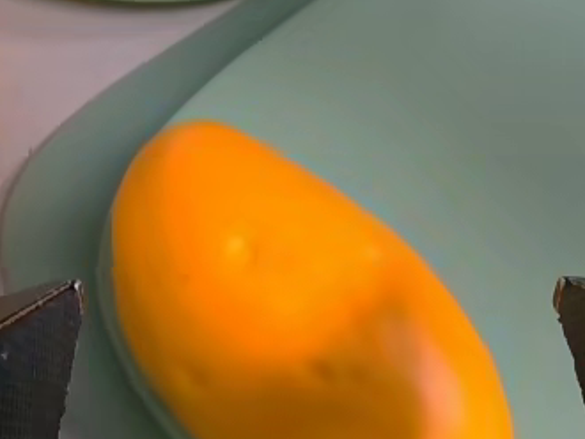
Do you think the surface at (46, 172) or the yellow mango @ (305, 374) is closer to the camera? yellow mango @ (305, 374)
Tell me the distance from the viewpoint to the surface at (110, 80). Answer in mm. 206
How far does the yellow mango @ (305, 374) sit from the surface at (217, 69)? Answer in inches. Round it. 5
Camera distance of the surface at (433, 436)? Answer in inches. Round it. 5
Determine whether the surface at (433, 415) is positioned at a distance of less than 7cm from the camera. nope
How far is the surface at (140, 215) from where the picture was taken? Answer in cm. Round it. 13
